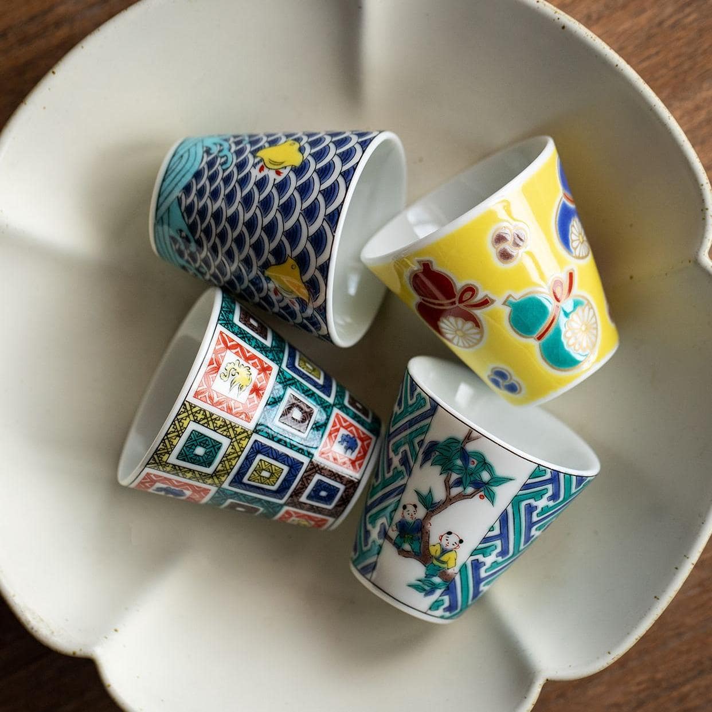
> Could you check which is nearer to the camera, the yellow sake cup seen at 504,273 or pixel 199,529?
The yellow sake cup seen at 504,273.
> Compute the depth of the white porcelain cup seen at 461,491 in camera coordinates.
0.232 metres.
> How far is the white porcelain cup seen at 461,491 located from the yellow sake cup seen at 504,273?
0.053 metres.
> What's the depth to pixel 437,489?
0.235 metres.
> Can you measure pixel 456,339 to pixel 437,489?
0.038 metres.
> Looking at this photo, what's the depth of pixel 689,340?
0.244 metres.
